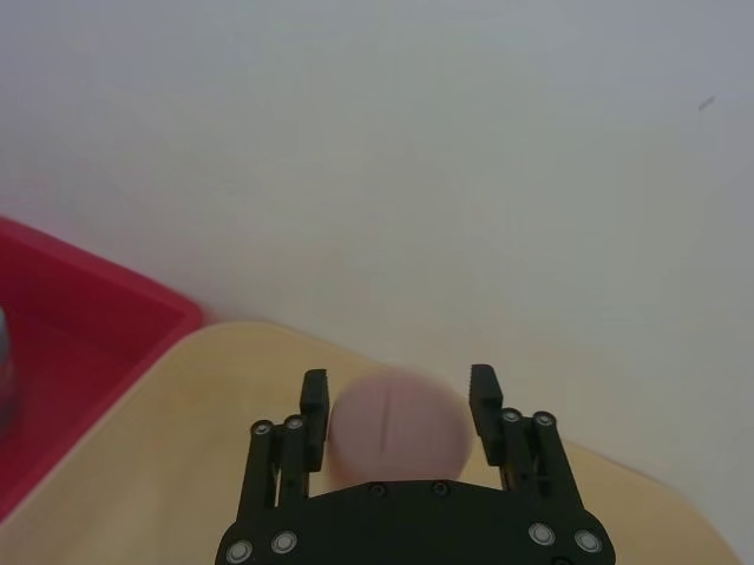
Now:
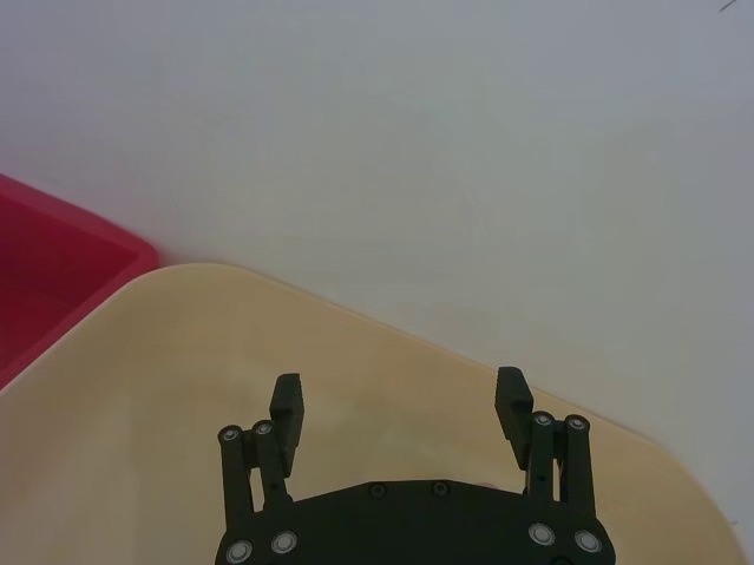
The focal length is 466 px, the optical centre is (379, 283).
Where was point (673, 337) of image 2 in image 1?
[680, 390]
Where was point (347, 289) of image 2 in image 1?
[373, 344]
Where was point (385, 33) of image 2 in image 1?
[406, 128]
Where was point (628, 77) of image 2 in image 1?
[622, 163]
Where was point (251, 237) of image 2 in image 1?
[286, 297]
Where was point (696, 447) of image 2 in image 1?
[713, 495]
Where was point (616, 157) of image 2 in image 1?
[616, 230]
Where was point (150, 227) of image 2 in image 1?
[194, 287]
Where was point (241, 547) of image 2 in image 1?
on the gripper
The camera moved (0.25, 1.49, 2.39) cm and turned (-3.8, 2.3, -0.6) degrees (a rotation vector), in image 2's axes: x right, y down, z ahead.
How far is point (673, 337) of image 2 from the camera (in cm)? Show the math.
Match in image 1: (680, 390)
Lens distortion: small
Without the rotation = (680, 390) rotated by (3.8, -2.3, 0.6) degrees = (650, 359)
Disparity in x = 650 - 673 = -23 px
Pixels from centre = 650 - 379 = 271 px
Depth = (focal length * move right - pixels from centre * move ahead) / disparity = (466 * 0.25 - 271 * 2.39) / (-23) = (116.5 - 647.69) / (-23) = -531.19 / (-23) = 23.1 cm
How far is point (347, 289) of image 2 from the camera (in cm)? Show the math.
Match in image 1: (373, 344)
Lens distortion: small
Without the rotation = (373, 344) rotated by (3.8, -2.3, 0.6) degrees = (354, 313)
Disparity in y = 313 - 289 = 24 px
Pixels from centre = 313 - 283 = 30 px
Depth = (focal length * move down - pixels from centre * move ahead) / disparity = (466 * 1.49 - 30 * 2.39) / 24 = (694.34 - 71.7) / 24 = 622.64 / 24 = 25.9 cm
